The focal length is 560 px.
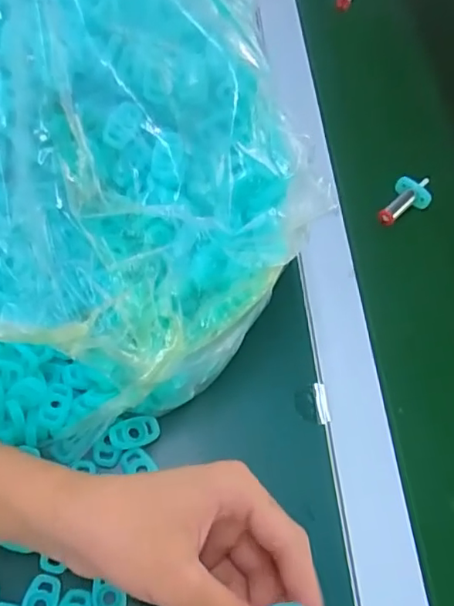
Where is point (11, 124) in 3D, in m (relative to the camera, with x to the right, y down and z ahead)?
(-0.138, -0.112, 0.358)

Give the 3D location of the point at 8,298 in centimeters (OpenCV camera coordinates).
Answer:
(-11.2, -0.1, 28.2)

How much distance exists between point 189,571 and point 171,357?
0.12 metres

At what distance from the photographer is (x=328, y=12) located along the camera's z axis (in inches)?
32.46

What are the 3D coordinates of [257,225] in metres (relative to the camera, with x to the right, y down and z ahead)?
(0.016, -0.041, 0.311)

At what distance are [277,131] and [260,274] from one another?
0.08 m

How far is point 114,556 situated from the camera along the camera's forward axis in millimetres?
246

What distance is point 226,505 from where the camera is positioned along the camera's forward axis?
0.27 metres

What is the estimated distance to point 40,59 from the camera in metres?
0.35

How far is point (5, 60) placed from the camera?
0.35 meters

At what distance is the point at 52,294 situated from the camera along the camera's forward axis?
0.28 metres

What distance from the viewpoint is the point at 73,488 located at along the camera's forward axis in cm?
26.4

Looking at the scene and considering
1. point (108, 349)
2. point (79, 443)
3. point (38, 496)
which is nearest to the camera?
point (38, 496)

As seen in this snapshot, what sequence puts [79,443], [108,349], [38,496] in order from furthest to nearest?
[79,443] > [108,349] > [38,496]

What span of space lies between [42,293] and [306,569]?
0.623 ft

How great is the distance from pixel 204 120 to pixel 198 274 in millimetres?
115

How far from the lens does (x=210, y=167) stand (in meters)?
0.38

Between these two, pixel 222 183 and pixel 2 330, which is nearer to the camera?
pixel 2 330

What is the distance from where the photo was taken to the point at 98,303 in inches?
11.06

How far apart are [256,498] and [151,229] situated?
0.15 meters

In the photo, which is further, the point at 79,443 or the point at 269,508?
the point at 79,443

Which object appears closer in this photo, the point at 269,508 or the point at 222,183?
the point at 269,508

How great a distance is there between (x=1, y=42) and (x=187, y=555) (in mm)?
323
